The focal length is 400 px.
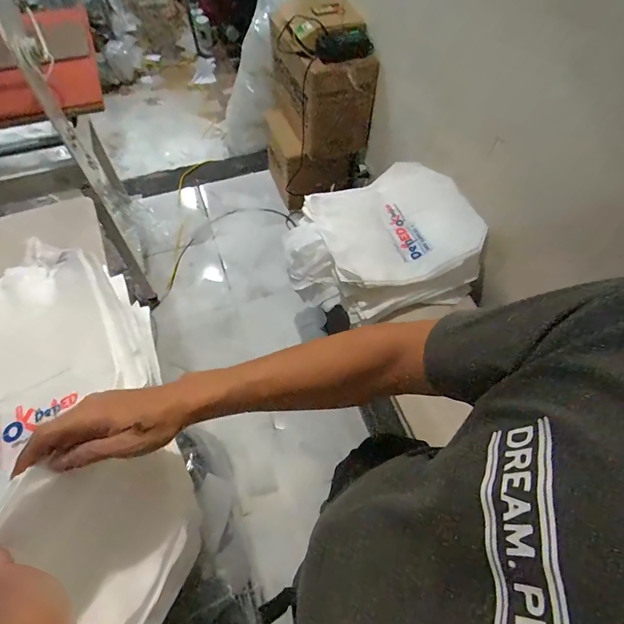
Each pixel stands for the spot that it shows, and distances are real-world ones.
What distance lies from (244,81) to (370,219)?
121.0 centimetres

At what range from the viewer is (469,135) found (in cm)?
113.2

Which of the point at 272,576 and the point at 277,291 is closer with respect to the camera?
the point at 272,576

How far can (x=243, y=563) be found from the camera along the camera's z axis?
93.1 centimetres

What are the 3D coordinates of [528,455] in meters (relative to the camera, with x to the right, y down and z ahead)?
(0.136, 0.090, 0.251)

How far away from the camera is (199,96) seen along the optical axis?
241.6 cm

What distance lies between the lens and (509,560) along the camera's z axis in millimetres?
229

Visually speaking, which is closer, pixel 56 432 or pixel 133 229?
pixel 56 432

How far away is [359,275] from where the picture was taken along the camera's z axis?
3.541ft

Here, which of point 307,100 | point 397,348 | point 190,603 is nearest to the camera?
point 397,348

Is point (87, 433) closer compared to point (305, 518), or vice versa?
point (87, 433)

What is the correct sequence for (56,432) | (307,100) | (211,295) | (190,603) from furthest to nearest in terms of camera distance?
1. (211,295)
2. (307,100)
3. (190,603)
4. (56,432)

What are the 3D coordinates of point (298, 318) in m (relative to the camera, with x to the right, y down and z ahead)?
(-0.055, 0.025, 1.654)

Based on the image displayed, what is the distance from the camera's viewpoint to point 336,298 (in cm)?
115.6

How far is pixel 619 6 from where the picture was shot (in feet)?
2.137

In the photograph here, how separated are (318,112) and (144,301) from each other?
1.013 m

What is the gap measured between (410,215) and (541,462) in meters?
1.059

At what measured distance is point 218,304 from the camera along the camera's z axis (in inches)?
67.75

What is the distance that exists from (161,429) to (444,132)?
3.711 feet

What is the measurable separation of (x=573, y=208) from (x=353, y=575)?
4.286 feet

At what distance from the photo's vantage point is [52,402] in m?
0.477

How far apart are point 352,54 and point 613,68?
86.8cm

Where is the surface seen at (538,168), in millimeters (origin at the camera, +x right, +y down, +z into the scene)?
(679, -431, 1199)
